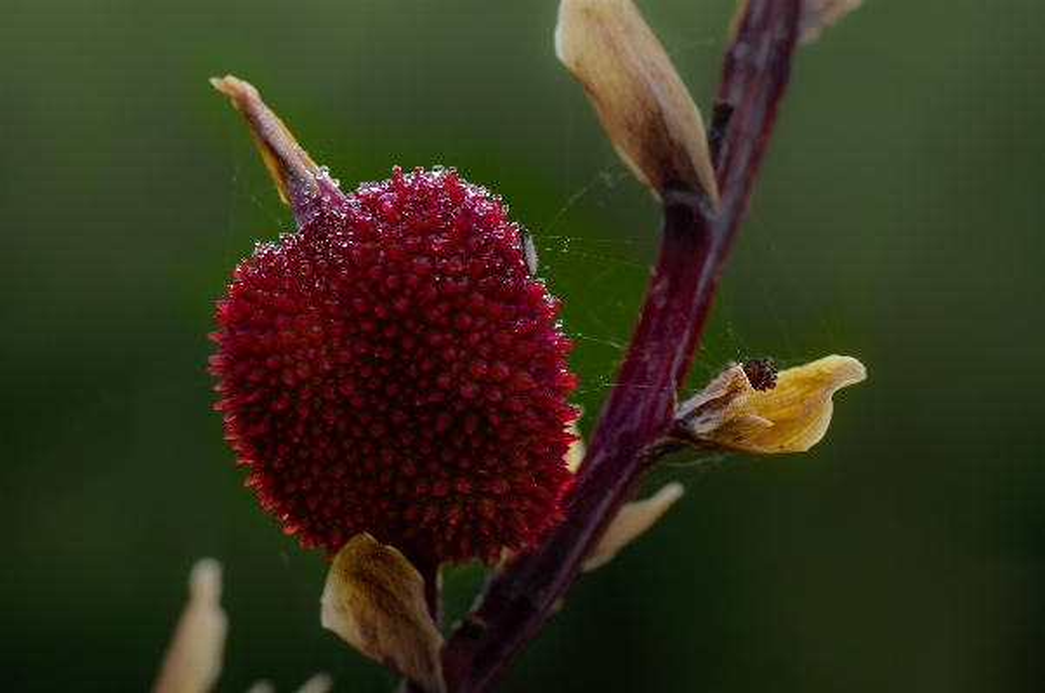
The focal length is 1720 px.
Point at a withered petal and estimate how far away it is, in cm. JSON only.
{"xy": [766, 410], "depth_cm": 10.8}
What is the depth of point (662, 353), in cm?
10.6
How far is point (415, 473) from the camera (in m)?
0.10
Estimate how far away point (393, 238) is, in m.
0.10
